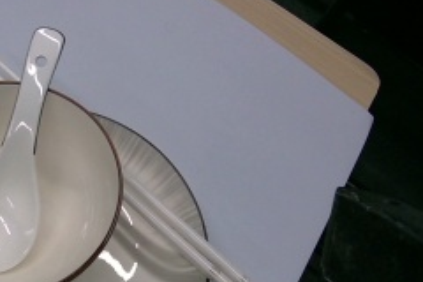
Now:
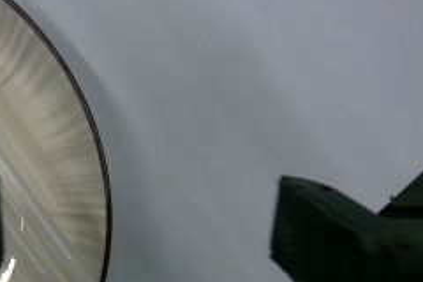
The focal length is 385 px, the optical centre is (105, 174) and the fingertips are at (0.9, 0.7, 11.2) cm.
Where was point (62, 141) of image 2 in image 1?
[165, 185]
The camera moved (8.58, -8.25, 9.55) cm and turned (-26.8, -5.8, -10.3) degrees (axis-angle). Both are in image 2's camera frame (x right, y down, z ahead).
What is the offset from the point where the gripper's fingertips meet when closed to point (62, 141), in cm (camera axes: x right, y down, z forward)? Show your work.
Same point in image 1: (165, 185)
Lens distortion: small
Corrected for the turn = (165, 185) rotated by (26.8, 5.8, 10.3) degrees = (229, 9)
Shift in x = 229 - 62 = 167 px
Pixels from centre = 229 - 105 = 124 px
Depth = (focal length × move right - pixels from centre × move ahead) / shift = (385 × 8.58 - 124 × 9.55) / 167 = (3303.3 - 1184.2) / 167 = 2119.1 / 167 = 12.7 cm
Right of the camera = (x - centre x) × depth / focal length = (62 - 105) × 12.7 / 385 = -1.4 cm
Down from the camera = (y - centre y) × depth / focal length = (141 - 174) × 12.7 / 385 = -1.1 cm
Offset = (right, down, depth) - fingertips = (-1.4, -1.1, 12.7) - (0.9, 0.7, 11.2) = (-2.3, -1.8, 1.5) cm
Between the fingers? no
